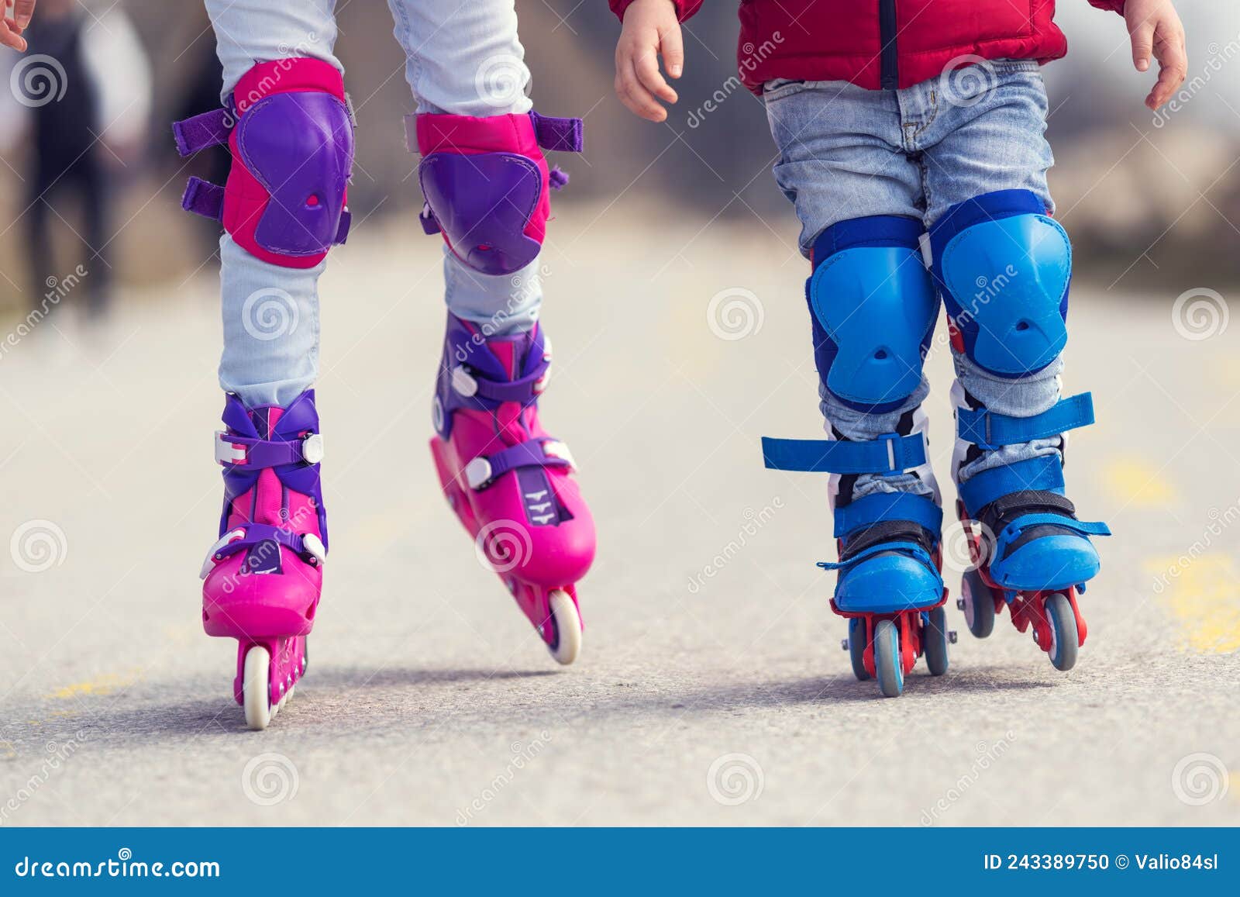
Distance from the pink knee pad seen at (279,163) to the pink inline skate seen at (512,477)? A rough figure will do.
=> Around 0.3 m, point to point.
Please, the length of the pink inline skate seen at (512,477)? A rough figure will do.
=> That's around 0.3 m.
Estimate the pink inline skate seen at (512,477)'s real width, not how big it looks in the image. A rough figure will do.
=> roughly 0.1 m
